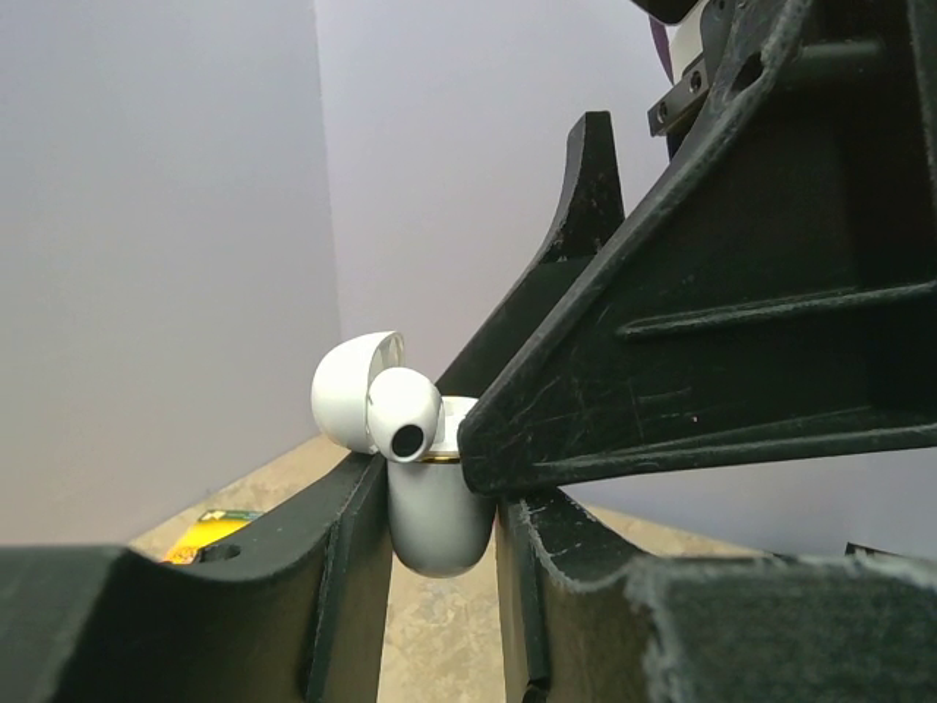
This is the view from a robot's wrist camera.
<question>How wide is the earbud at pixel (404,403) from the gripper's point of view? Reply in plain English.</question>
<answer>About 0.5 in across.</answer>
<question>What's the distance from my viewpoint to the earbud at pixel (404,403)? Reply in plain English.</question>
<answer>Approximately 4.0 in.</answer>
